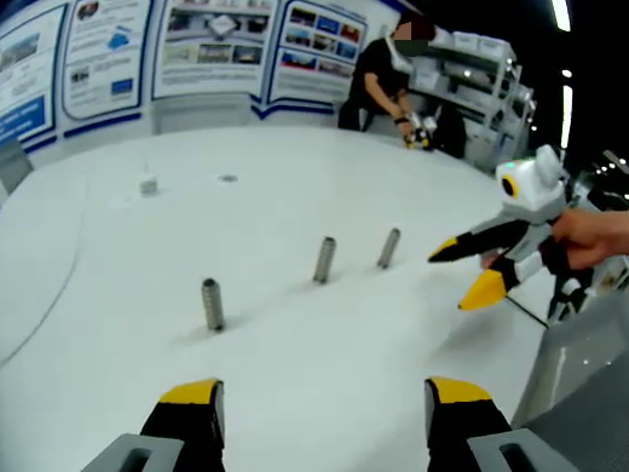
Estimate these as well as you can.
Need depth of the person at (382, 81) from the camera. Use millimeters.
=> 1276 millimeters
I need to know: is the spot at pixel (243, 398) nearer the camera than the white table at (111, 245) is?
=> Yes
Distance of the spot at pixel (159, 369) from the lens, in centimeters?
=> 16.6 centimeters
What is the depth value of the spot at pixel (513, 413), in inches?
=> 6.3 inches
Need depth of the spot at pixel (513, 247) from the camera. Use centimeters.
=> 19.9 centimeters
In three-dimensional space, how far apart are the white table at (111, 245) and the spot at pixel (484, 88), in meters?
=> 4.331 meters
